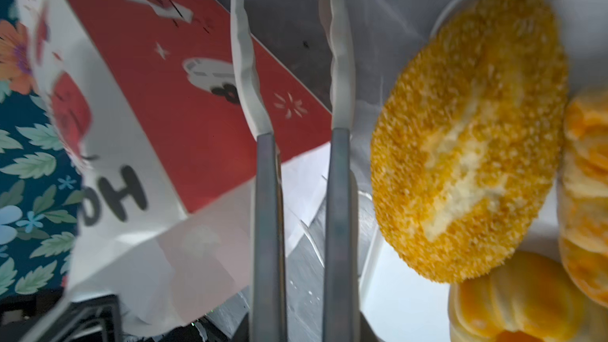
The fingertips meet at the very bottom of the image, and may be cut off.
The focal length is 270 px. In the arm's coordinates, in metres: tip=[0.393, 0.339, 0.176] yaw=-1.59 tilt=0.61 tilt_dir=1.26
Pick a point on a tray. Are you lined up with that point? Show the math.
Tray: at (607, 4)
Spot straight below the gripper: (385, 213)
Error right in the image ~ 0.089 m
Error up in the image ~ 0.113 m
Image right, in the arm's axes = (cos(yaw), sin(yaw)) = (cos(-1.59), sin(-1.59)) = (-0.019, -1.000)
Image up, in the arm's axes = (-sin(yaw), cos(yaw)) = (1.000, -0.019)
Move = error right * image right + error up * image up = 0.089 * (-0.019, -1.000) + 0.113 * (1.000, -0.019) = (0.111, -0.091) m
New position = tip + move = (0.393, 0.339) + (0.111, -0.091) = (0.504, 0.248) m
Length of the move = sqrt(0.111**2 + (-0.091)**2) = 0.144 m
Lined up (within 0.02 m)? 0.144 >= 0.02, so no
